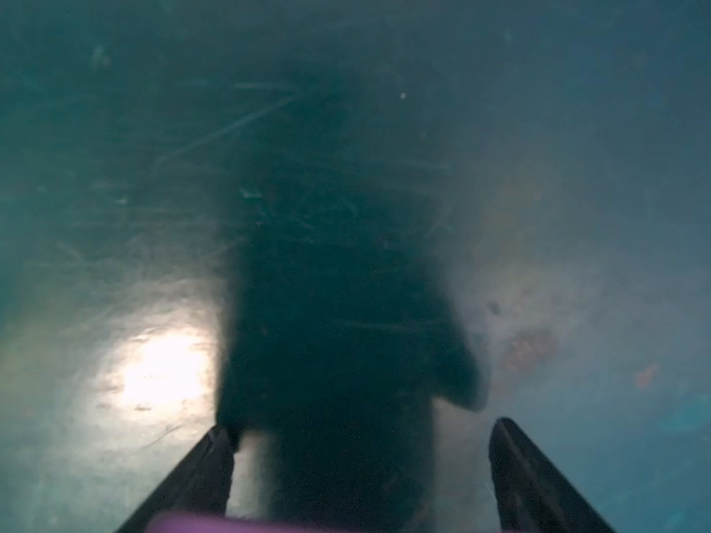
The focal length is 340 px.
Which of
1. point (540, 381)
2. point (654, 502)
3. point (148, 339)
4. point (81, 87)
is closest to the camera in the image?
point (81, 87)

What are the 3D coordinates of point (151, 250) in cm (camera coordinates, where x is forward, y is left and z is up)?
(7.4, 4.4, 0.3)

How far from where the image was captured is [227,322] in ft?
0.273

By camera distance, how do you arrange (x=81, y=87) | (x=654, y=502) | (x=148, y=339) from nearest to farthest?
1. (x=81, y=87)
2. (x=148, y=339)
3. (x=654, y=502)

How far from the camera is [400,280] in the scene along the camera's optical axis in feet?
0.273

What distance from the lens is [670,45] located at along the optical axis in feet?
0.230

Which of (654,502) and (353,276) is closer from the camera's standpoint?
(353,276)

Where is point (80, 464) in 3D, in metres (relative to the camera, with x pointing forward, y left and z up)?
(0.097, 0.076, -0.051)

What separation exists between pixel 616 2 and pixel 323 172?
65mm

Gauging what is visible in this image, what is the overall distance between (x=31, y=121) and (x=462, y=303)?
97 millimetres

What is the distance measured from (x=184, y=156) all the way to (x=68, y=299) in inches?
1.65

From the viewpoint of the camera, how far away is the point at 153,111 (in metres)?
0.063

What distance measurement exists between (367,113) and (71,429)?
0.105 meters

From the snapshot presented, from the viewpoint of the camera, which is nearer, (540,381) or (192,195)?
(192,195)

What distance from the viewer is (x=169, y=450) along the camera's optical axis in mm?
98

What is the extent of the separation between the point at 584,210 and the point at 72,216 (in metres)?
0.113

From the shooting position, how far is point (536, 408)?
0.355 feet

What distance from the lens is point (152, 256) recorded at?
0.244ft

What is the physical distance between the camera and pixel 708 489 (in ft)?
0.455

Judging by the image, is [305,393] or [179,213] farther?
[305,393]

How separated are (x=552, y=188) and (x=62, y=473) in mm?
145

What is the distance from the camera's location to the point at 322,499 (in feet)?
0.374

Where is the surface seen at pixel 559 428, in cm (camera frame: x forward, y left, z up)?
(11.4, -6.5, -4.8)
